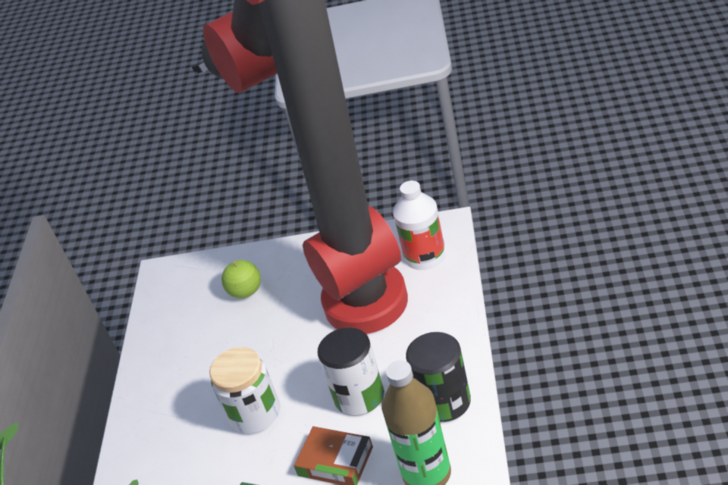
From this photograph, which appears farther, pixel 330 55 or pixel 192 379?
pixel 192 379

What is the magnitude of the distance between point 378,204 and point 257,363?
1.499 m

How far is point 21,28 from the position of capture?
413.4cm

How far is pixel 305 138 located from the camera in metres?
1.325

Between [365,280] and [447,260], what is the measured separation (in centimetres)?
18.8

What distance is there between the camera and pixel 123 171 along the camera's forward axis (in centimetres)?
324.6

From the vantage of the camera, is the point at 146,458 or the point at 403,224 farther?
the point at 403,224

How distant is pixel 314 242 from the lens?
4.886ft

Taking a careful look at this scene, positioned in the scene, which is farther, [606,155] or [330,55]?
[606,155]

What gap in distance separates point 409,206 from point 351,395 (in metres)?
0.318

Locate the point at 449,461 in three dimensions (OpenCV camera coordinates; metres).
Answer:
(0.110, 0.284, 1.335)

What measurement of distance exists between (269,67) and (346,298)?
0.376 m

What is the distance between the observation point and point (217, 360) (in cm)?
143.1

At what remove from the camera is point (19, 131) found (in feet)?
11.658

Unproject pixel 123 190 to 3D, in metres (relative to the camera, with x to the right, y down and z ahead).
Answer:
(-0.740, -0.160, 3.172)

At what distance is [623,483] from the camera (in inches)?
81.81

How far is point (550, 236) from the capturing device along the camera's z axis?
104.12 inches
